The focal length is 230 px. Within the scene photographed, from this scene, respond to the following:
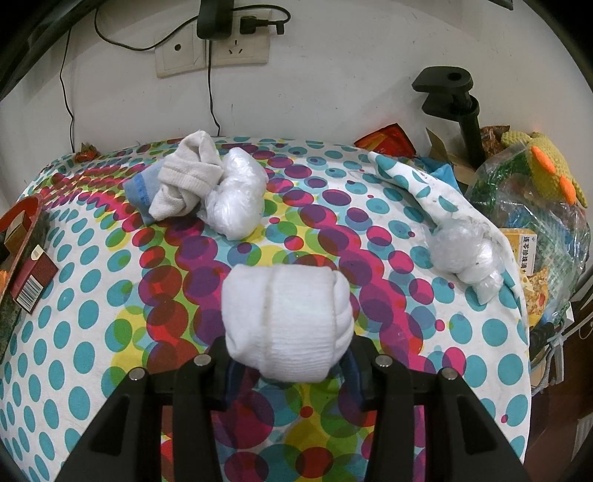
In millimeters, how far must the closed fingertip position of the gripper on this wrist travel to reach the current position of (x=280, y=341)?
61

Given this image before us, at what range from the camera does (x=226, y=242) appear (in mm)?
168

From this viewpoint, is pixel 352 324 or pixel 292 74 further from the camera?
pixel 292 74

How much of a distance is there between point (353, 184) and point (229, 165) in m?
0.135

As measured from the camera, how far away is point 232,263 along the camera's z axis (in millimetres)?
156

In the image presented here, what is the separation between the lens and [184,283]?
0.143 metres

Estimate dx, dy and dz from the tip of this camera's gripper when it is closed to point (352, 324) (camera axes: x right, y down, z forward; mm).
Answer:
(22, -11, -47)

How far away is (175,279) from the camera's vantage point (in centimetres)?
14.4

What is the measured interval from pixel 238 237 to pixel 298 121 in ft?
0.726

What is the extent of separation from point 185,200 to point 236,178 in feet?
0.136

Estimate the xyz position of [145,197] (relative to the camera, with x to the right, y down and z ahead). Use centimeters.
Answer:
(-12.3, -4.9, 15.6)

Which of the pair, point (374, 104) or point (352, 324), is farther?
point (374, 104)

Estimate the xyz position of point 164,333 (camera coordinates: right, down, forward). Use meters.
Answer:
(-0.078, 0.047, 0.118)

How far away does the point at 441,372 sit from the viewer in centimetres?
6.4

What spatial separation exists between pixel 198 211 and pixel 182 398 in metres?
0.143

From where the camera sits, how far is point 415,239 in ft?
0.596

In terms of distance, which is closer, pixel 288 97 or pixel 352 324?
pixel 352 324

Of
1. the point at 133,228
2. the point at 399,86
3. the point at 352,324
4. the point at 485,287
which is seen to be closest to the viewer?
the point at 352,324

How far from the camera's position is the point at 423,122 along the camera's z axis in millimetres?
252

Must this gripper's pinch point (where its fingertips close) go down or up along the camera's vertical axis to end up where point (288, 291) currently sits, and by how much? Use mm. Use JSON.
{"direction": "up", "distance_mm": 25}

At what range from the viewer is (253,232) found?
176 mm

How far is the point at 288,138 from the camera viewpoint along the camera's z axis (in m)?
0.302

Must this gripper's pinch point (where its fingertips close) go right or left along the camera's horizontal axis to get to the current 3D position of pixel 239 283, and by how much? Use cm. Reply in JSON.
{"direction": "left", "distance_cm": 2.0}

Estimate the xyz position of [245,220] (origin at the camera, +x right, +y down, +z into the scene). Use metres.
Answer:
(-0.033, -0.025, 0.155)

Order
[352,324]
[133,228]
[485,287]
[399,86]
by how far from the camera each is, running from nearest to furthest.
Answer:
1. [352,324]
2. [485,287]
3. [133,228]
4. [399,86]

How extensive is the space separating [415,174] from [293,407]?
0.224 meters

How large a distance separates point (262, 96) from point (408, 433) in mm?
350
